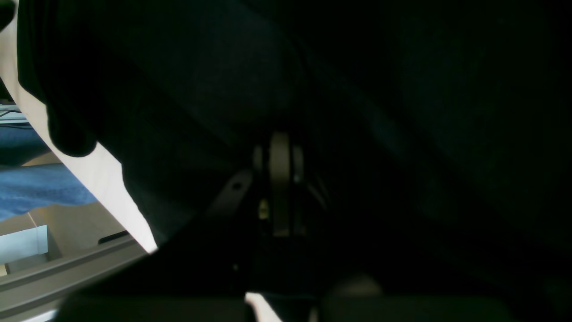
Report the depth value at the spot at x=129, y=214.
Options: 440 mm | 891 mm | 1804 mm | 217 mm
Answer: 217 mm
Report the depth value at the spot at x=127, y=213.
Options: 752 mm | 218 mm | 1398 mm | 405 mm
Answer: 218 mm
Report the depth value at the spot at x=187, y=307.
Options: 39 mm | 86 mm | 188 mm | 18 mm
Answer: 39 mm
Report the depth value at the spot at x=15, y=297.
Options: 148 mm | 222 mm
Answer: 222 mm
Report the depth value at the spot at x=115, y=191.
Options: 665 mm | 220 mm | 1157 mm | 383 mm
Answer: 220 mm
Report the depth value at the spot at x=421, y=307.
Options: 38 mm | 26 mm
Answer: 38 mm
